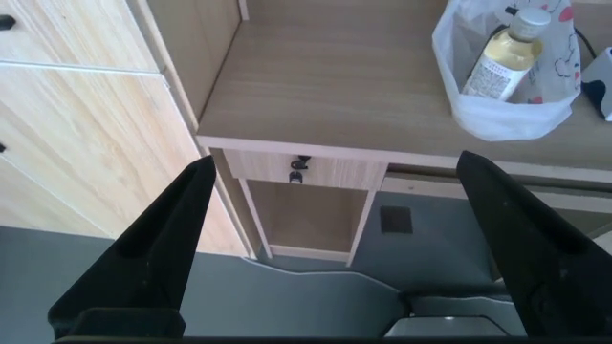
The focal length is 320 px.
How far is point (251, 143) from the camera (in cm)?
49.8
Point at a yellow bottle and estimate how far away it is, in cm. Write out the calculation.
Pixel: (513, 49)
Edges: (488, 41), (530, 69)
Size in pixels = sqrt((530 - 488)^2 + (69 - 41)^2) = 50 px
True size ≈ 6.2 cm
Depth = focal length * true size / size in pixels = 320 * 6.2 / 50 = 39.7 cm
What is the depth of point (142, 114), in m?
0.487
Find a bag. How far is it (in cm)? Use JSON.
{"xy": [523, 118], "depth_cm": 42.9}
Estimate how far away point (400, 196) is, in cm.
125.2
